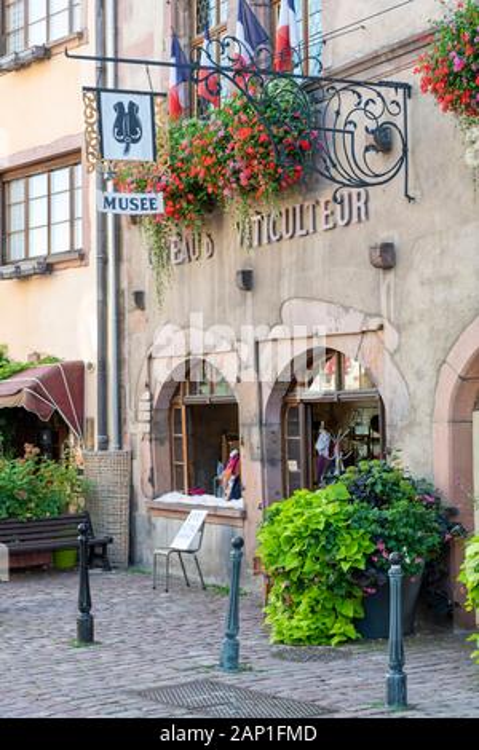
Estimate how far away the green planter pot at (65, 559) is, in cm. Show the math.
Edges: (53, 559), (77, 559)
Physical size ~ 28.2 cm
Size in pixels = 77 - 53 = 24 px
Focal length ~ 1430 px
Distance from the camera = focal length * physical size / size in pixels = 1430 * 28.2 / 24 = 1680.2 cm
